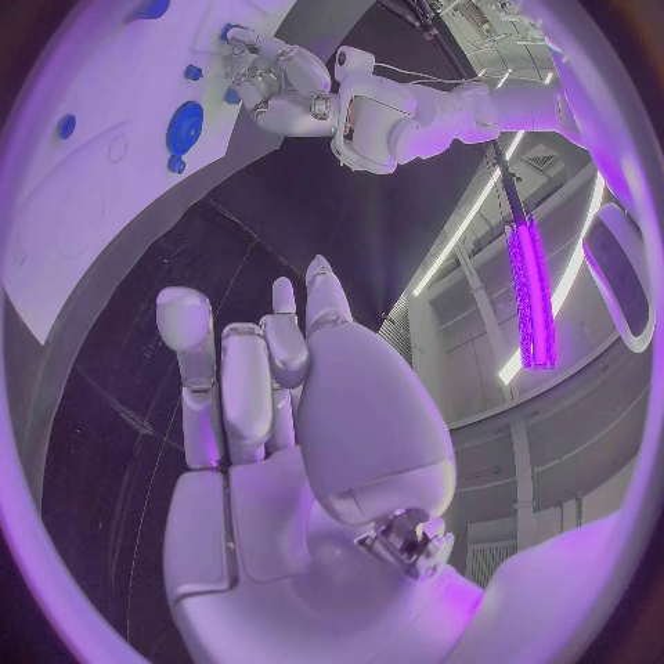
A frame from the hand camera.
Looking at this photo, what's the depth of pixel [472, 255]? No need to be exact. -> Looking through the camera, pixel [472, 255] is about 2.6 m away.
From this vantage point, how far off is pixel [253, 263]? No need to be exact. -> The camera sees pixel [253, 263] at a depth of 1.0 m.
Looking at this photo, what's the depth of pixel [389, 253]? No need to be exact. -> From where the picture was taken, pixel [389, 253] is about 1.2 m away.
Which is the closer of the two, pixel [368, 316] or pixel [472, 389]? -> Looking at pixel [368, 316] and pixel [472, 389], the camera sits closer to pixel [368, 316].
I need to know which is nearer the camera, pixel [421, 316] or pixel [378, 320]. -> Looking at pixel [421, 316] and pixel [378, 320], the camera sits closer to pixel [378, 320].
